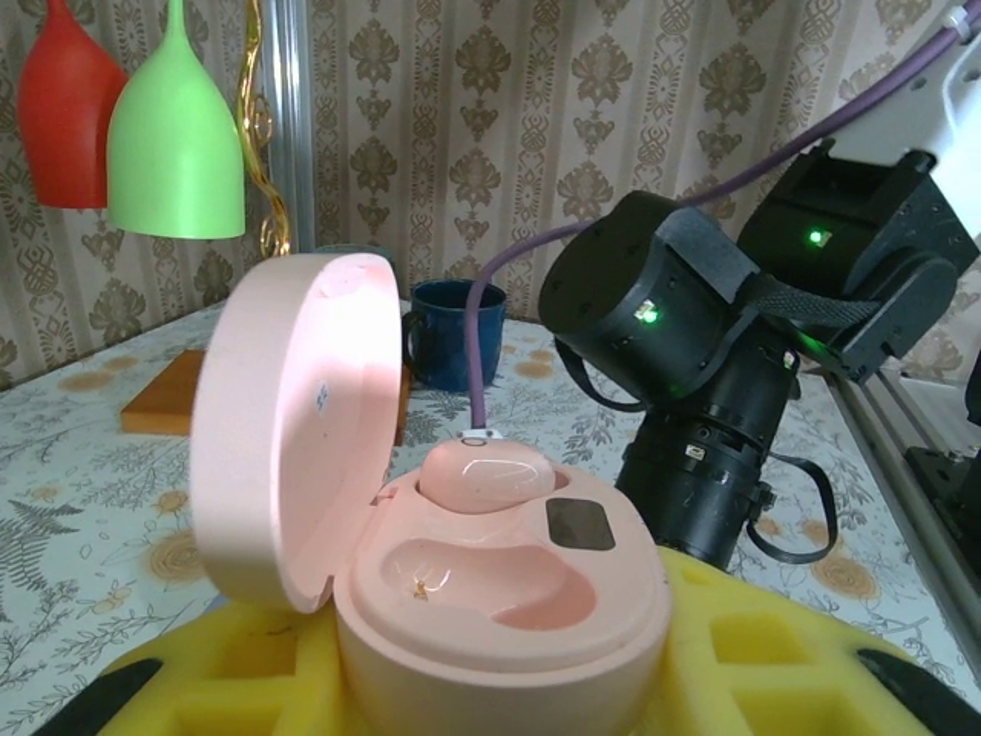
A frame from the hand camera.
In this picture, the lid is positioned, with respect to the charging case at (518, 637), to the left.
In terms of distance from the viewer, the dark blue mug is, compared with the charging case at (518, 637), farther.
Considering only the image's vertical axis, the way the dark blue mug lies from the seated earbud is up.
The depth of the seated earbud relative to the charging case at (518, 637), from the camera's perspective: farther.
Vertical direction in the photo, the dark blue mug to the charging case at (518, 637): down.
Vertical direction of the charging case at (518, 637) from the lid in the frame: down
